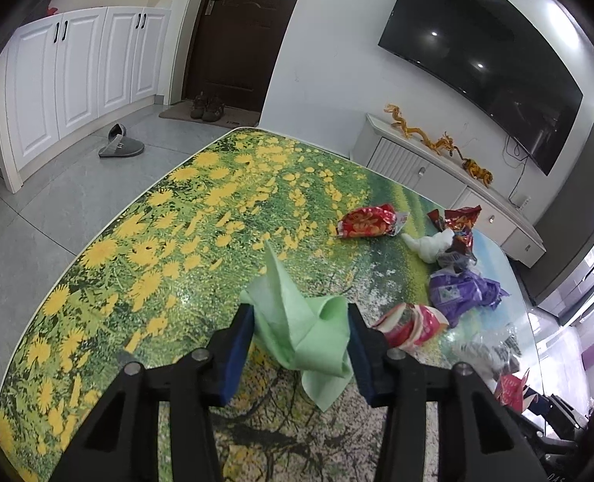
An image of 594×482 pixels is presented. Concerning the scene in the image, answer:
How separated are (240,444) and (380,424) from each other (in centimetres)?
9.1

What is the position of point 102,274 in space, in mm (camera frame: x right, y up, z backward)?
(-145, -24, -132)

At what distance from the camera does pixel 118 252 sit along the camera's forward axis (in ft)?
0.488

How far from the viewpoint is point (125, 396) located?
0.047 m

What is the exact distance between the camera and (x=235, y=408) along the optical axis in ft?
0.348

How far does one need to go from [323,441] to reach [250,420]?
0.150 ft

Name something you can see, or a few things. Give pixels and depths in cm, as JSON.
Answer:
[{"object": "crumpled green paper", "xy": [302, 327], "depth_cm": 10.2}, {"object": "counter", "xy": [147, 234], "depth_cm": 17.0}]

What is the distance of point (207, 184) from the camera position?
0.773 ft

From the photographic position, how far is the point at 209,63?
156.8 cm

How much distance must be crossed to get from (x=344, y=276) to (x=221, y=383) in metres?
0.151

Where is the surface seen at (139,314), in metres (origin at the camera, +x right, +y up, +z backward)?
(-0.103, -0.047, -0.125)

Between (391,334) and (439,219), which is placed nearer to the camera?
(391,334)

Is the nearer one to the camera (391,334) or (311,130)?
(391,334)

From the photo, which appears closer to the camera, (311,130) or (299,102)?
(299,102)

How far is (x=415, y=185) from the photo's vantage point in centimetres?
113.4

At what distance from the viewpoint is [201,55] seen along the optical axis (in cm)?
151.5

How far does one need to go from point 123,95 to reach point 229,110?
94.2 centimetres

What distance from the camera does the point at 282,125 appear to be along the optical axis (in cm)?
135.1
